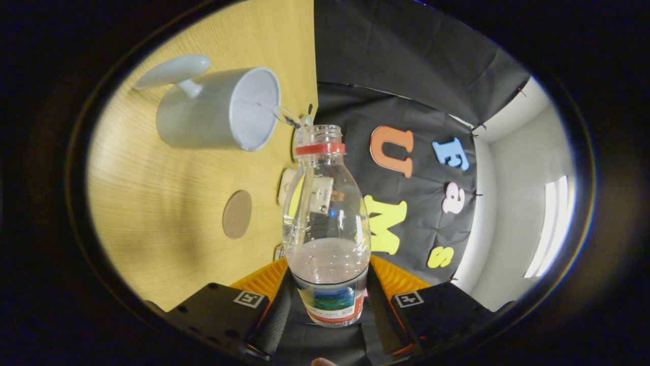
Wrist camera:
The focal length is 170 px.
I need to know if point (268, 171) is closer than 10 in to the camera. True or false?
False.
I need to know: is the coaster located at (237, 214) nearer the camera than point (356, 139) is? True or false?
True.
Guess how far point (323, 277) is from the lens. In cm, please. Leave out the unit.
9.0
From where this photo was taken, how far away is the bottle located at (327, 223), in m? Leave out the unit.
0.092
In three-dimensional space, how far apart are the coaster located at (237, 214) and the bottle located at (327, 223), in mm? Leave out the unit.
314
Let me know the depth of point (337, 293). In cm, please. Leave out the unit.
9.0
